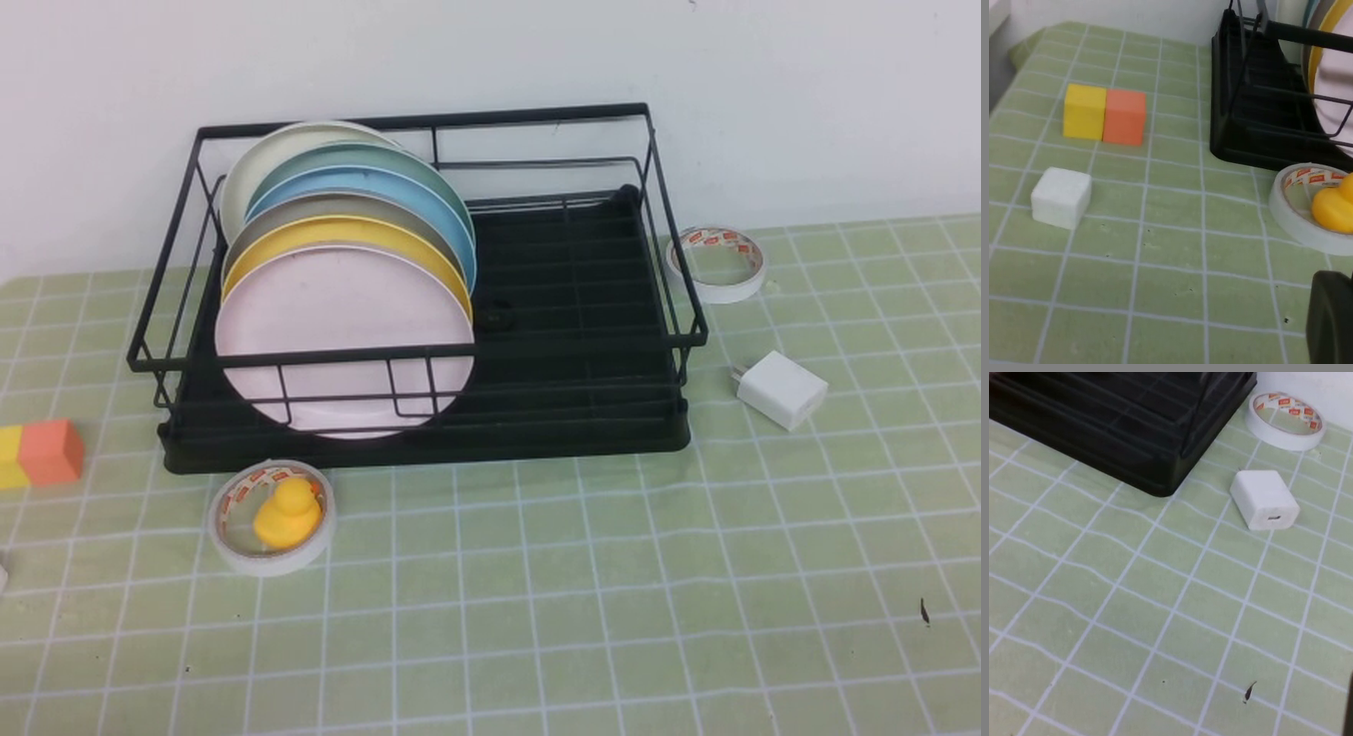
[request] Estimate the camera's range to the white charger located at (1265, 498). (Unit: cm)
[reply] It's roughly 50.3cm from the lens.
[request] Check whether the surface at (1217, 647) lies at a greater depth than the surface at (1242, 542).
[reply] no
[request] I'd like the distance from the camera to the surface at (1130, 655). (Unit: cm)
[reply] I'd say 38.8cm.
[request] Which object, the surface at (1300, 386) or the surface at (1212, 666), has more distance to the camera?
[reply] The surface at (1300, 386) is more distant.
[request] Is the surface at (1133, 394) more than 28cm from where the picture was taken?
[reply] yes
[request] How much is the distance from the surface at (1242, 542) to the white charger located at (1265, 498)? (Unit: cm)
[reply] ~4.6cm
